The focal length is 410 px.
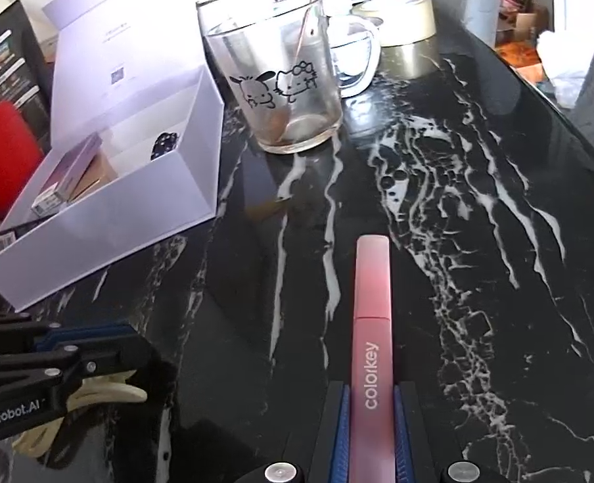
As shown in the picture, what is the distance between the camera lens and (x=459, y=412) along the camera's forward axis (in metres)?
0.134

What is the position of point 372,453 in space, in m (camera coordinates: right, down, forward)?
(0.019, 0.058, 0.099)

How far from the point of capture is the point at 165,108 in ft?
1.443

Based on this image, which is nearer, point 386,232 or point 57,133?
point 386,232

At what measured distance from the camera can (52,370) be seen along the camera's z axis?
13.8 cm

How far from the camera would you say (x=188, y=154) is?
0.270 m

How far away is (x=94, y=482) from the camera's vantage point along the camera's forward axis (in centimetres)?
16.4

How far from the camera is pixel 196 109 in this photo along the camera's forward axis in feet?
1.045

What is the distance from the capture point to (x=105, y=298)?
265mm

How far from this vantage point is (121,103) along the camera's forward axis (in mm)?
427

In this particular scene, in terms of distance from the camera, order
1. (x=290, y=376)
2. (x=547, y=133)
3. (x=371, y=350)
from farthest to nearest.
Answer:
(x=547, y=133) → (x=290, y=376) → (x=371, y=350)

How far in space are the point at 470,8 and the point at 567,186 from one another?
0.445 m

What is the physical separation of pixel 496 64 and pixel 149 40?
397mm

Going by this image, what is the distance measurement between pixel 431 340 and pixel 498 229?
7.5 cm

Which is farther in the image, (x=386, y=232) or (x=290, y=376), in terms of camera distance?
(x=386, y=232)

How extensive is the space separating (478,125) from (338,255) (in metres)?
0.152

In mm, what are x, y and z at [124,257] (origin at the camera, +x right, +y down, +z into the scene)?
(-134, 9, 293)

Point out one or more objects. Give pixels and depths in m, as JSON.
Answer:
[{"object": "pink frosted lip-gloss tube", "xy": [372, 338], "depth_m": 0.127}]
